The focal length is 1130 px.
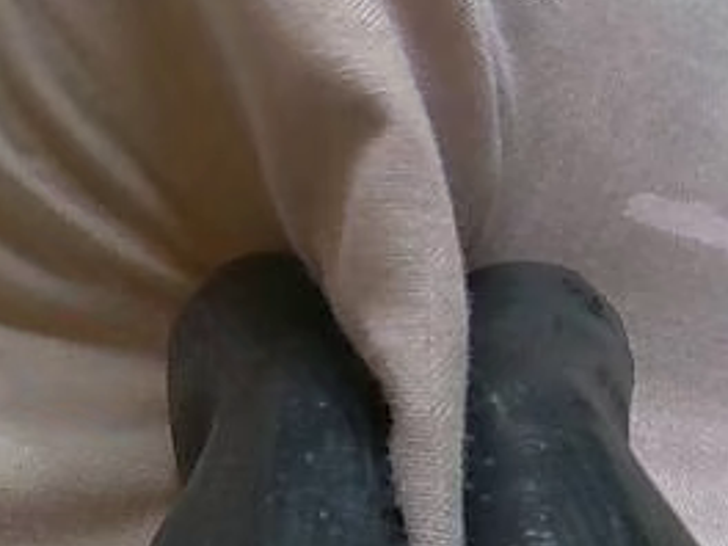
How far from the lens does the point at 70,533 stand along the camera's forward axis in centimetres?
10.9

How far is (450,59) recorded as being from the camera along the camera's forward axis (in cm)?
7.7

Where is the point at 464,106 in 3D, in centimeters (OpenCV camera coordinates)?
(0.7, -1.2, 8.0)

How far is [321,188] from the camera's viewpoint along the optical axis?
2.81 inches

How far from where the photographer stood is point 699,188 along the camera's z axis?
10.8cm

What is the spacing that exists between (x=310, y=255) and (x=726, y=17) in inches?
2.19

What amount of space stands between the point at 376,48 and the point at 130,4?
0.031 metres

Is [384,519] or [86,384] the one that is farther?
[86,384]

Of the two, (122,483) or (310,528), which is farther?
(122,483)

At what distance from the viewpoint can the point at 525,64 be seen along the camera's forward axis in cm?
9.6

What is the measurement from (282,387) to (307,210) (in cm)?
1.2

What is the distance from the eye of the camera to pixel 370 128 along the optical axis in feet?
0.226

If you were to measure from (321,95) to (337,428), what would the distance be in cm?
2.1

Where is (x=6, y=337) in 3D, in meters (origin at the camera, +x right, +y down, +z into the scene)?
(-0.039, 0.007, 0.118)

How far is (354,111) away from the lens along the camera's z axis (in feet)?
0.226

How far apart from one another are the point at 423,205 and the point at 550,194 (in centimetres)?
3.5

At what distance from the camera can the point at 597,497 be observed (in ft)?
0.207

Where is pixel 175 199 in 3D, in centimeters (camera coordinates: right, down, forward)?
(-1.7, -0.7, 10.1)

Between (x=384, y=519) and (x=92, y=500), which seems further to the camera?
(x=92, y=500)

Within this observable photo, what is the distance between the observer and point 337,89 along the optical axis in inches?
2.72
